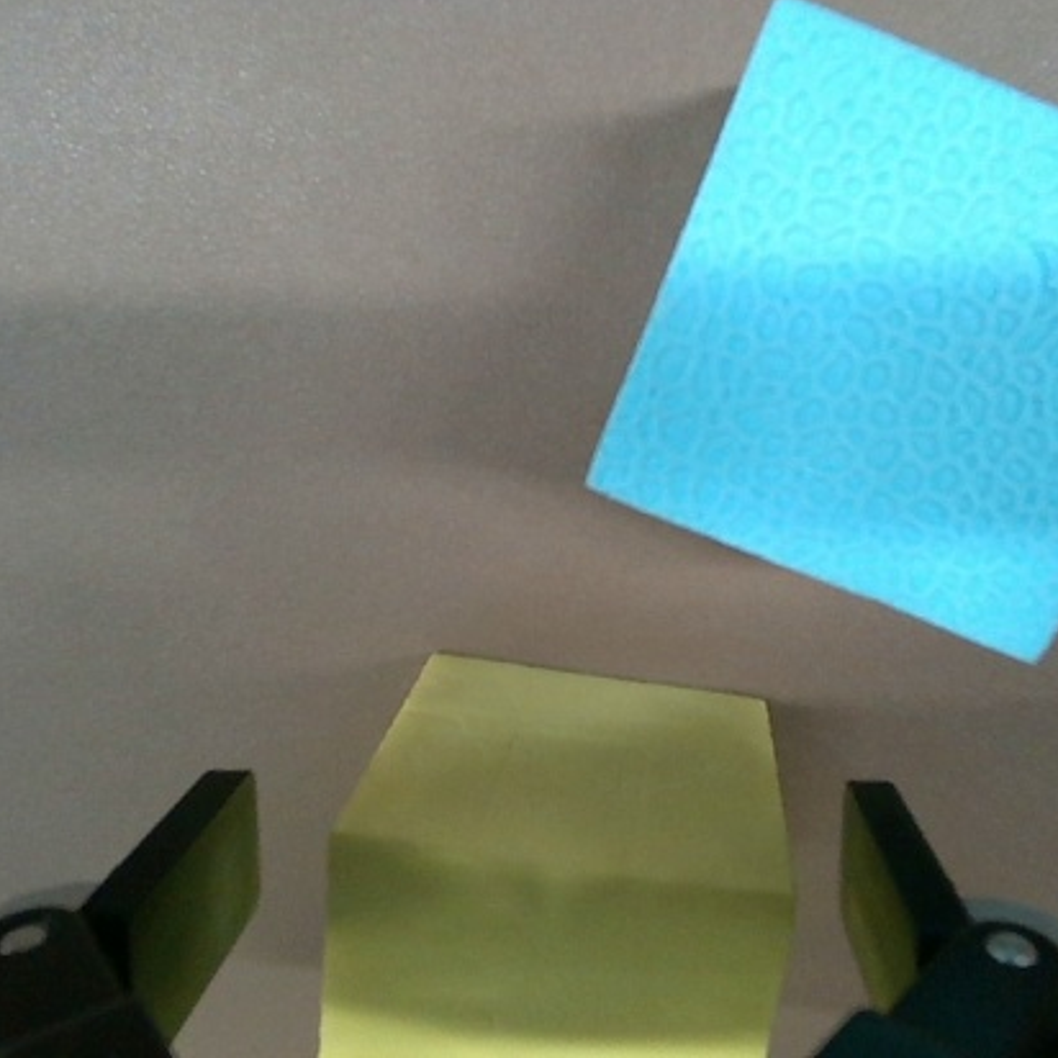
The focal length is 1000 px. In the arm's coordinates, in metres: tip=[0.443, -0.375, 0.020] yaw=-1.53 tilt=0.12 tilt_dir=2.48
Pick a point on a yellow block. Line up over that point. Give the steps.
Yellow block: pixel (558, 879)
Where the gripper would land: (551, 829)
Error right in the picture: about 0.007 m
Error up in the picture: about 0.015 m, after correcting for the viewing angle (in raw pixels, the point is below the landing spot)
Picture right, in the arm's axes = (cos(yaw), sin(yaw)) = (cos(-1.53), sin(-1.53)) = (0.041, -0.999)
Picture up, in the arm's axes = (-sin(yaw), cos(yaw)) = (0.999, 0.041)
Move = error right * picture right + error up * picture up = 0.007 * (0.041, -0.999) + 0.015 * (0.999, 0.041) = (0.015, -0.006) m
Target = tip + move = (0.443, -0.375) + (0.015, -0.006) = (0.458, -0.381) m
Distance to move = sqrt(0.015^2 + (-0.006)^2) = 0.016 m
Lined up already (within 0.02 m)? 0.016 < 0.02, so yes
